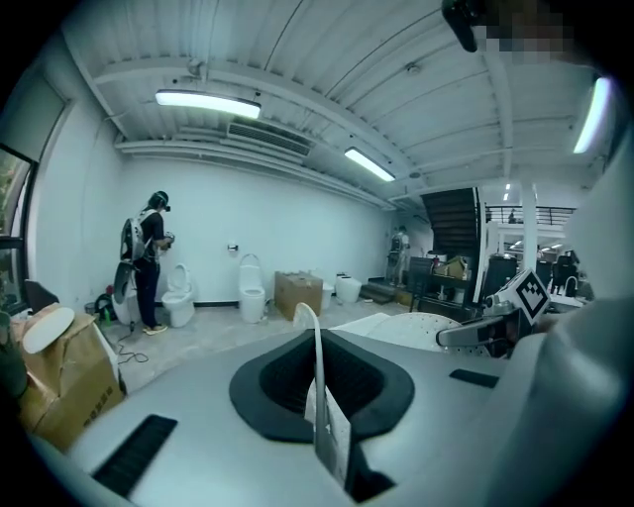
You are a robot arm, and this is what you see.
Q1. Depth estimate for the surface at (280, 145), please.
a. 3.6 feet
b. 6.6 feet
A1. b

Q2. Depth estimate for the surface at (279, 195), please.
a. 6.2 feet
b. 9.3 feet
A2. b

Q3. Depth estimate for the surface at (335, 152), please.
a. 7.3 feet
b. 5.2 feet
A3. a

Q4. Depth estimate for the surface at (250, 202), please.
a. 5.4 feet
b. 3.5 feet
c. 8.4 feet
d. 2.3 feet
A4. c

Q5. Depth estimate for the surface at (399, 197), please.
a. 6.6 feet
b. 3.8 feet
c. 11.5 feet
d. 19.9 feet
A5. c

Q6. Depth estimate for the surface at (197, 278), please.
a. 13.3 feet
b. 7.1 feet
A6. b

